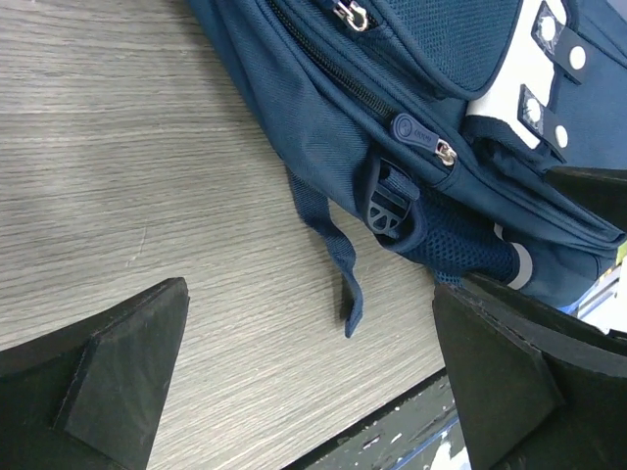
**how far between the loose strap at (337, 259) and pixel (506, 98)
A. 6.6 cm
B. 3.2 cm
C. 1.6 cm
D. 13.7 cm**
D

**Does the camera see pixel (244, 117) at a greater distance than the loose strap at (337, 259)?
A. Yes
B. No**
B

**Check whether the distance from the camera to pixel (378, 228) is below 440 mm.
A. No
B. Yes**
B

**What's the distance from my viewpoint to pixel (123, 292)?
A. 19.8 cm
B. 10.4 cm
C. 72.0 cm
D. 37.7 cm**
A

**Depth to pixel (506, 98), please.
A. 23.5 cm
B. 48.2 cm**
A

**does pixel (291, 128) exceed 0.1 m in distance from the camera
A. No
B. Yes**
B

